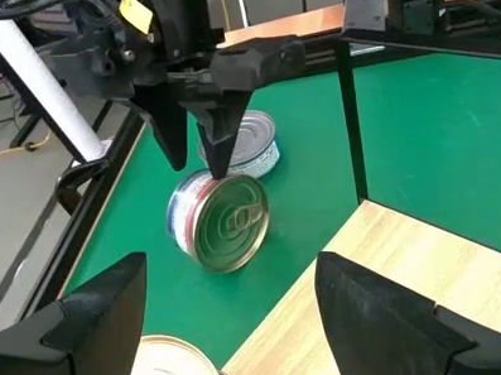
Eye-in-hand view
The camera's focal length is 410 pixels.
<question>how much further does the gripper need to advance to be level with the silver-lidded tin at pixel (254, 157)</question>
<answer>around 29.5 cm</answer>
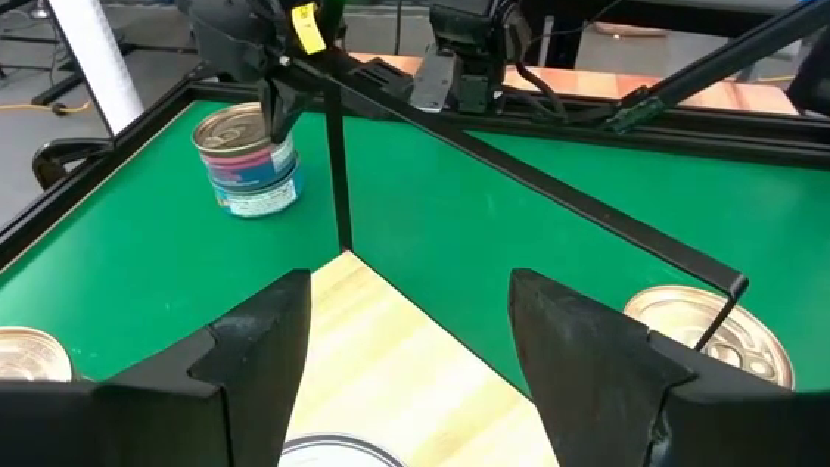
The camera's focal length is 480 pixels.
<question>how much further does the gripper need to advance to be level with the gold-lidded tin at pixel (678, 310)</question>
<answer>around 15.3 cm</answer>
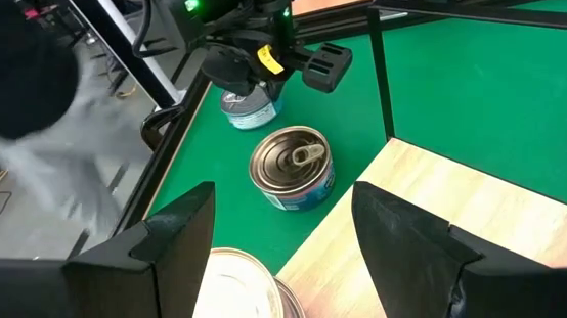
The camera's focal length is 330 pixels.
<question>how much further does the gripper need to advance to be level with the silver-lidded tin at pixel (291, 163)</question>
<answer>around 20.3 cm</answer>
